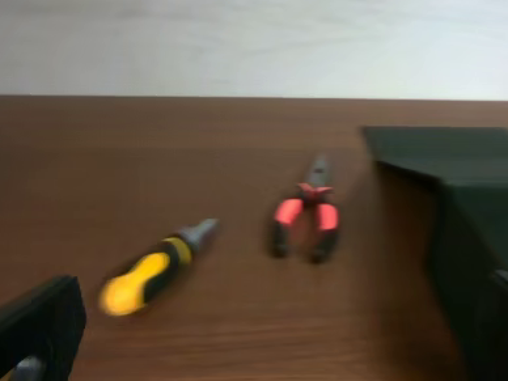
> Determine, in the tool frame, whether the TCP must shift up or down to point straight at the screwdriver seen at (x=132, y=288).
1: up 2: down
2
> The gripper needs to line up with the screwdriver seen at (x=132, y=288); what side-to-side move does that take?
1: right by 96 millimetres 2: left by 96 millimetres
2
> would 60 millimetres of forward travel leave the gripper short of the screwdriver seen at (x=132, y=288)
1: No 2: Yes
2
